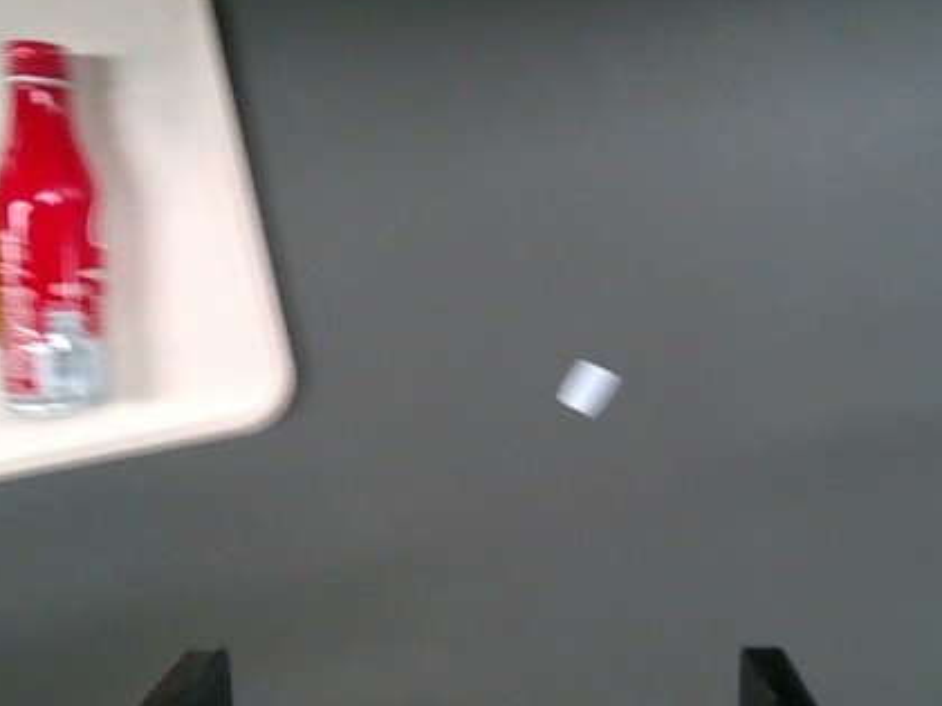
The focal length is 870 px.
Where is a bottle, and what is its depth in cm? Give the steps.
Location: (50, 256)
Edges: (45, 43), (52, 412)
Size in pixels = √((52 - 45)² + (412 - 43)²) = 369 px
Actual size ≈ 19.3 cm
Distance = focal length · actual size / size in pixels = 870 · 19.3 / 369 = 45.5 cm
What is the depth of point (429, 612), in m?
0.53
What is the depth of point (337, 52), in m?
0.48
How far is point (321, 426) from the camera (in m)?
0.51
